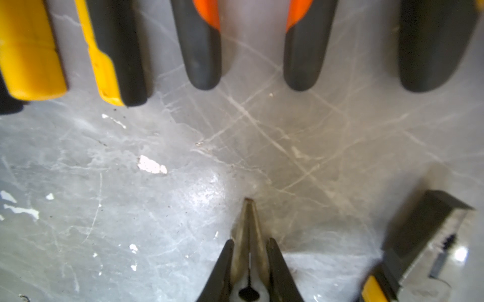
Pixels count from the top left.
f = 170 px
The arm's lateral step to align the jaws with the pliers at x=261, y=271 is 5 mm to the right.
